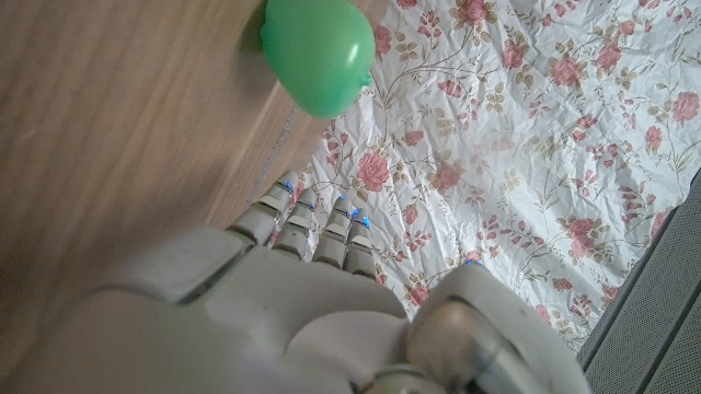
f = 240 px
From the viewpoint of this photo, the ball at pixel (x=318, y=49) is 0.148 m away.
Between the spot at pixel (x=627, y=362) and the spot at pixel (x=455, y=102), the object deeper in the scene is the spot at pixel (x=627, y=362).
Between the spot at pixel (x=100, y=245) and the spot at pixel (x=629, y=164), the one that comes first in depth is the spot at pixel (x=100, y=245).
